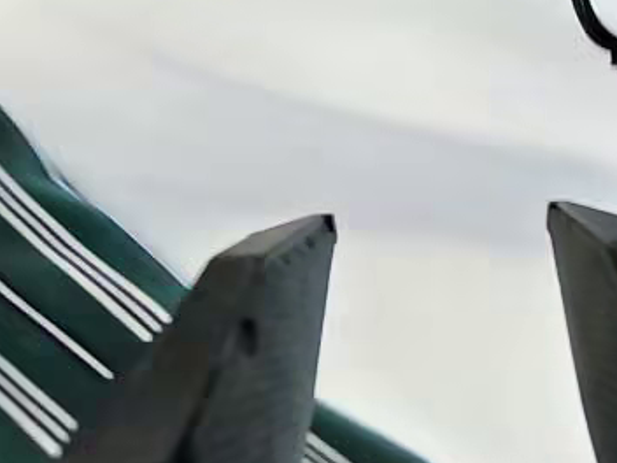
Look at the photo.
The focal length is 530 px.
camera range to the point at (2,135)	253 mm.
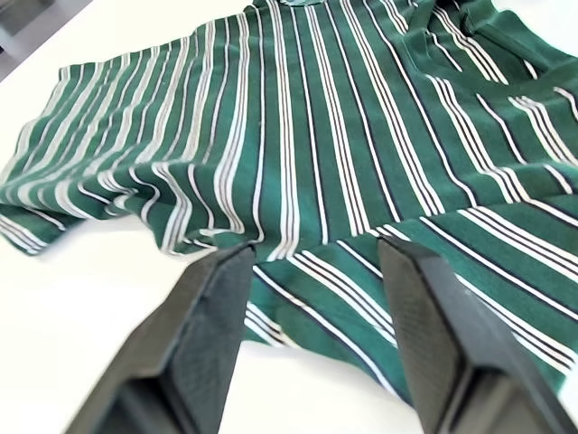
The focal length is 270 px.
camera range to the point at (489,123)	194 mm.
